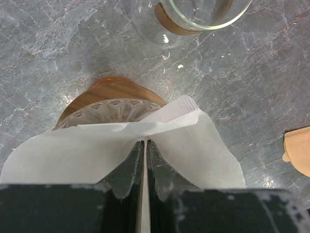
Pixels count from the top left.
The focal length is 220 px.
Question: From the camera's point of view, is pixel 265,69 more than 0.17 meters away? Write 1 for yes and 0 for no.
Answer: 1

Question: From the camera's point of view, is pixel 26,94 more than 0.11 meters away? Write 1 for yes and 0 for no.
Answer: 1

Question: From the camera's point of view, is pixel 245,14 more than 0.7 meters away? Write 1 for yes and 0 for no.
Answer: 0

